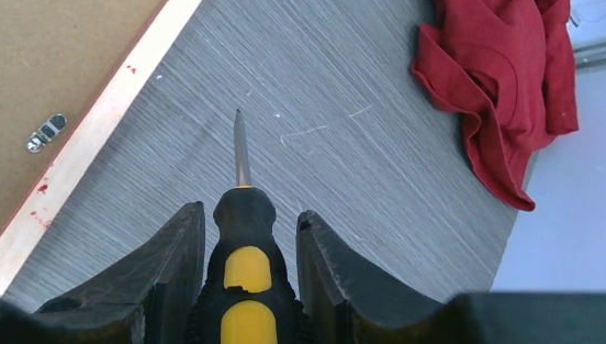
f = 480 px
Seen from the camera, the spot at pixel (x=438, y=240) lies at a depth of 17.0 in.
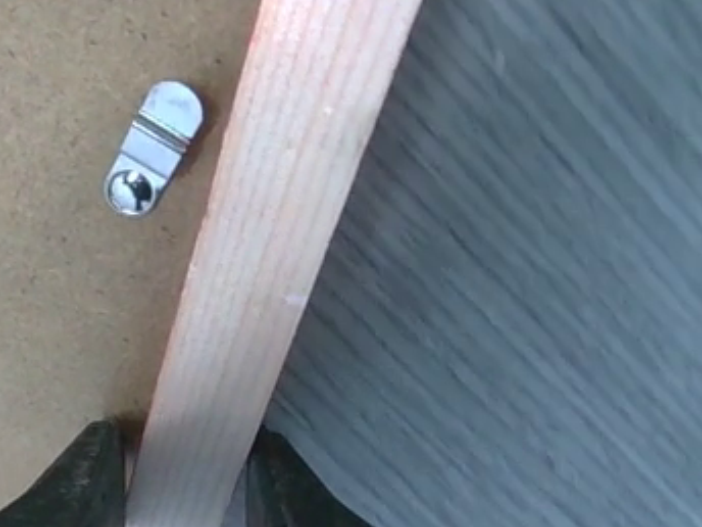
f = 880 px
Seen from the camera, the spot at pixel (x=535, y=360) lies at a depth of 5.4 in.
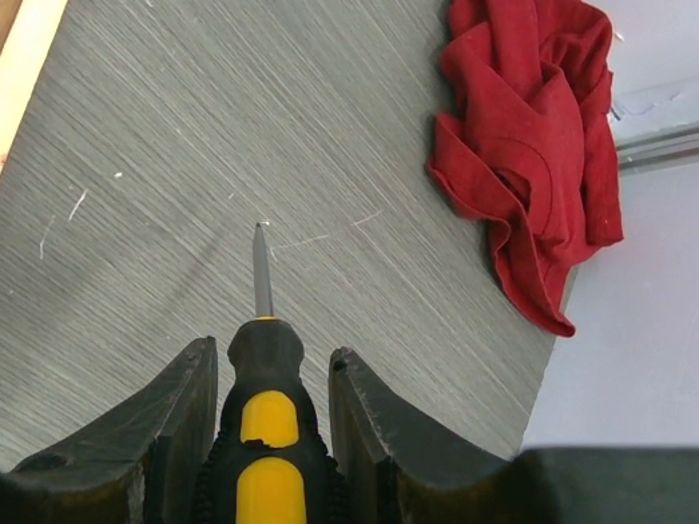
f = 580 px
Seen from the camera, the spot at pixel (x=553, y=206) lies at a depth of 17.3 in.
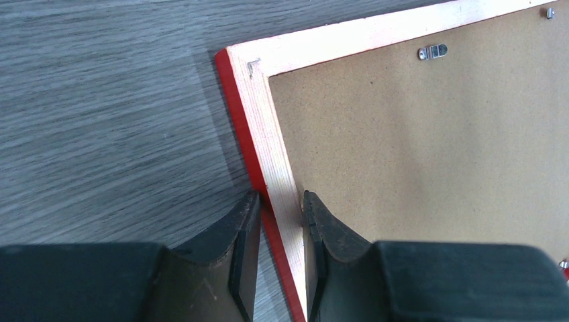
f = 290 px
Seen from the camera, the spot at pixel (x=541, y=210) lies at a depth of 11.7 in.
